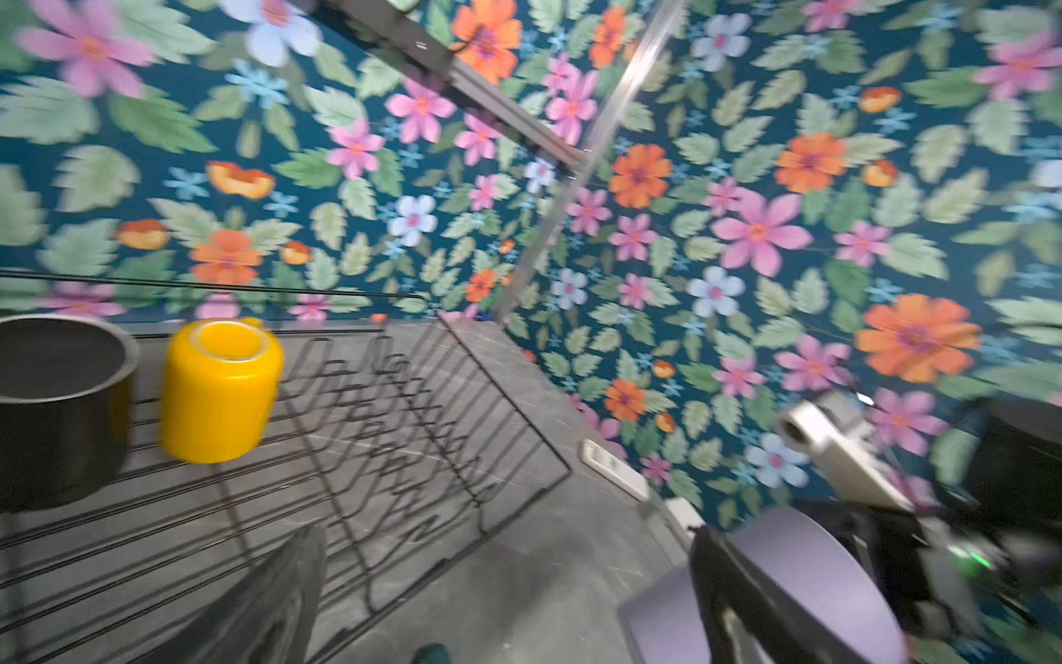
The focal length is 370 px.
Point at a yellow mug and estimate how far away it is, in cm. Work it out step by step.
Pixel: (227, 358)
Endpoints: (210, 462), (231, 319)
Size in pixels = sqrt((231 - 210)^2 + (462 - 319)^2) = 145 px
Actual size ≈ 11.8 cm
Depth = focal length * actual size / size in pixels = 370 * 11.8 / 145 = 30.1 cm
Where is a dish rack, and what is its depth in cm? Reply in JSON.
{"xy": [400, 452], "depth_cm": 47.1}
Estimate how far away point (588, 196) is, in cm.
83.1
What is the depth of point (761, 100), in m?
0.636
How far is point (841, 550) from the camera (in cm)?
20.4
